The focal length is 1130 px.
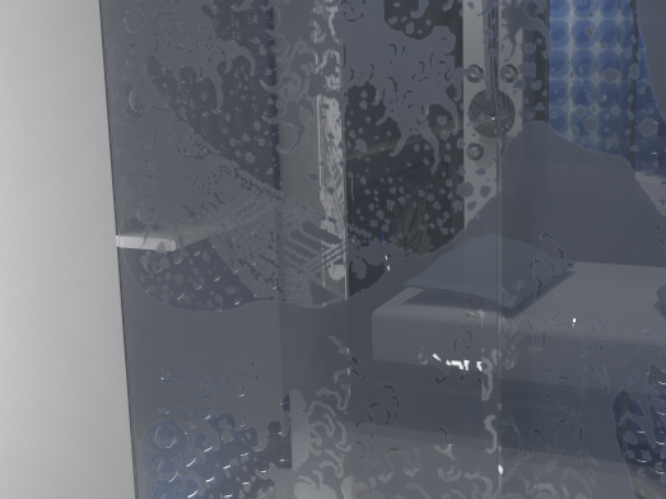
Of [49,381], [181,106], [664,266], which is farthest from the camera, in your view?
[49,381]

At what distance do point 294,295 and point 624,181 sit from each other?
33.5 inches

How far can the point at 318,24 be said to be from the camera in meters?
2.58

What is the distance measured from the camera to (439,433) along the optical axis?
2678 millimetres

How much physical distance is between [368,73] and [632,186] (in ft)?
2.10

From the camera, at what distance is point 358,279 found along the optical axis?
8.79 ft

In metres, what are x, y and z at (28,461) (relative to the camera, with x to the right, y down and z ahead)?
(-0.88, 0.61, 3.26)

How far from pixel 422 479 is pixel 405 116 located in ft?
2.87

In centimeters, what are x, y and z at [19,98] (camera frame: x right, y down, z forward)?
(-83, -40, 300)

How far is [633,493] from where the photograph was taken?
2.49 metres

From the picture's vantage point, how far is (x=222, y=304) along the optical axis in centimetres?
285

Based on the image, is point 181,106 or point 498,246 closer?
point 498,246

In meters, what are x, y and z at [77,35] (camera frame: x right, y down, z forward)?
(-0.65, -0.55, 2.88)

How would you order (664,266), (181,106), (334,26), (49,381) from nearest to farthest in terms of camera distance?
(664,266)
(334,26)
(181,106)
(49,381)

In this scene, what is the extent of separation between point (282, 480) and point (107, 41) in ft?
3.92

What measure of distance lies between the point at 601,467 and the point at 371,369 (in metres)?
0.58

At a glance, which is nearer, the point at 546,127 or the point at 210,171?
the point at 546,127

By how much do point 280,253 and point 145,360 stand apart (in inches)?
20.4

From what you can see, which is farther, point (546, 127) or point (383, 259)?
point (383, 259)

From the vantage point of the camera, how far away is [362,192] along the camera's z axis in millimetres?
2627

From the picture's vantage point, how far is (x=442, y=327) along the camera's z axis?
8.58 ft

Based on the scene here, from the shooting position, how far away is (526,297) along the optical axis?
249cm

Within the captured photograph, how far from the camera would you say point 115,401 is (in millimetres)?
3082
